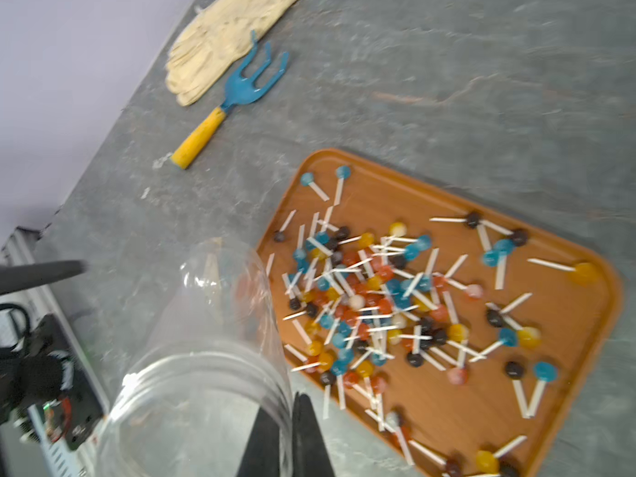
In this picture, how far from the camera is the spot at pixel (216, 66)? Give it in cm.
46.3 cm
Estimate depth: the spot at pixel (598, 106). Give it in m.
0.320 m
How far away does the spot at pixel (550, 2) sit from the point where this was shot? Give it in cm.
35.4 cm
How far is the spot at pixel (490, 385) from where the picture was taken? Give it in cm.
28.8 cm
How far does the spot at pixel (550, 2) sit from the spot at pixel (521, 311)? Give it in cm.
30.0 cm
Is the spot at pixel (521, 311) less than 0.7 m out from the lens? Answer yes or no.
yes
